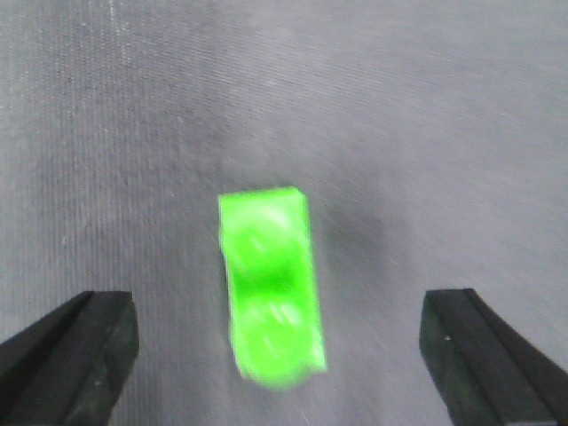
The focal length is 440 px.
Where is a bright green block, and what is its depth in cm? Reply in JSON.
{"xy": [277, 337], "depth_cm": 16.3}
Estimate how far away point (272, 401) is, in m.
0.193
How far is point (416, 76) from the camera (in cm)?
19.3
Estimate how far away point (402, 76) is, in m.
0.193
